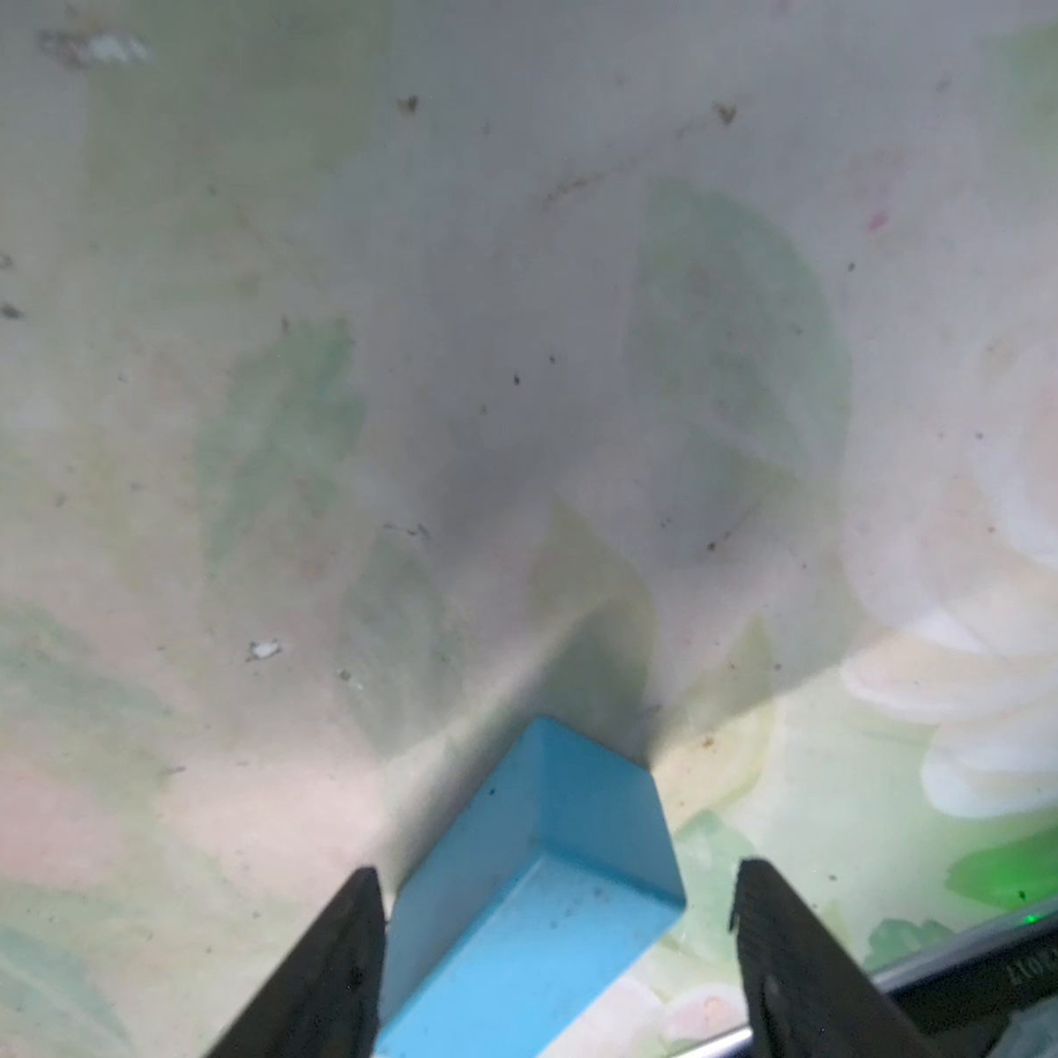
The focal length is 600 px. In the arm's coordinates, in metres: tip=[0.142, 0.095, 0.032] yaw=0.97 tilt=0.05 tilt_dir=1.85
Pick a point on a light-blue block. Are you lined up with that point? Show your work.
Light-blue block: pixel (528, 915)
Spot straight below the gripper: (547, 879)
Offset right in the image ≈ -0.003 m
Offset up in the image ≈ 0.001 m
Image right, in the arm's axes = (cos(yaw), sin(yaw)) = (cos(0.97), sin(0.97)) = (0.565, 0.825)
Image up, in the arm's axes = (-sin(yaw), cos(yaw)) = (-0.825, 0.565)
Move = offset right × image right + offset up × image up = -0.003 × (0.565, 0.825) + 0.001 × (-0.825, 0.565) = (-0.003, -0.002) m
New position = tip + move = (0.142, 0.095) + (-0.003, -0.002) = (0.139, 0.093) m
Distance to move = √((-0.003)² + (-0.002)²) = 0.004 m
Lined up (within 0.02 m)? 0.004 < 0.02, so yes
